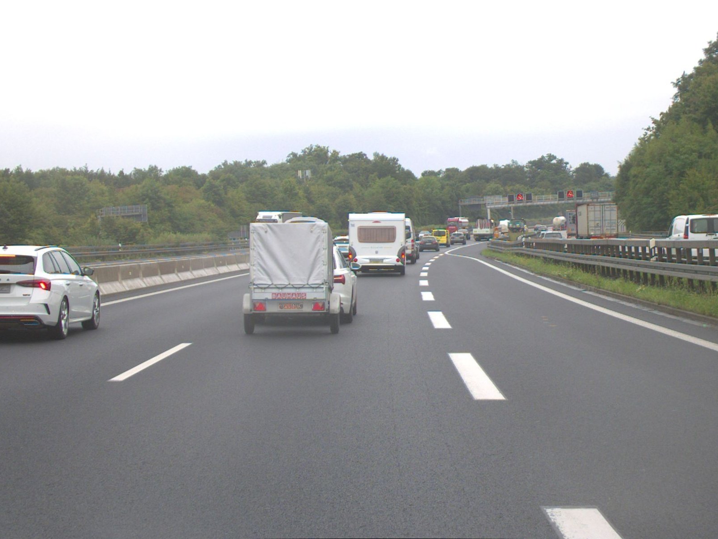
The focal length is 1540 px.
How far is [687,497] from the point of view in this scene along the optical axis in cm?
911

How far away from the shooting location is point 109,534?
809 cm

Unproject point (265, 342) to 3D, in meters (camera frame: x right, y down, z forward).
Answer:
(-1.39, 1.08, 23.00)

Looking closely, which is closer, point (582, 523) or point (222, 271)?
point (582, 523)

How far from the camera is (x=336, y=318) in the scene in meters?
24.4

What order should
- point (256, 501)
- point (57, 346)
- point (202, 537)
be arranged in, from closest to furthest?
point (202, 537) < point (256, 501) < point (57, 346)

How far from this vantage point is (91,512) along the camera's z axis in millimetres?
8764

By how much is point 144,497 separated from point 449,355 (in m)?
11.4

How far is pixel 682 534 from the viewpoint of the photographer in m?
7.93

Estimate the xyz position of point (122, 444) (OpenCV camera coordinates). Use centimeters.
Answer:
(-177, 130, 1155)

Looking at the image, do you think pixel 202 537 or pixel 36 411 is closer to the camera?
pixel 202 537

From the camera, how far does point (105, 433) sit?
11.9 meters

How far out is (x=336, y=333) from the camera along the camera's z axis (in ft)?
80.1

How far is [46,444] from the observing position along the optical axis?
11594 millimetres

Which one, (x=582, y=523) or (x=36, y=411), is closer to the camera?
(x=582, y=523)

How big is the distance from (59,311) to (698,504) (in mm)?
15252

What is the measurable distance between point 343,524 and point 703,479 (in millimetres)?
2821

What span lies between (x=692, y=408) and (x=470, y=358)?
5.93 m

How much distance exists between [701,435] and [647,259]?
2966 centimetres

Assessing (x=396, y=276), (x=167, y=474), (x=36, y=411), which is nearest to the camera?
(x=167, y=474)

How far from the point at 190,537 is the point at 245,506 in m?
0.95

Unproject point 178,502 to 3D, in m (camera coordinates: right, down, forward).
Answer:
(-1.05, 1.35, 9.01)

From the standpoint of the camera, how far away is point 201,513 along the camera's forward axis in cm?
869
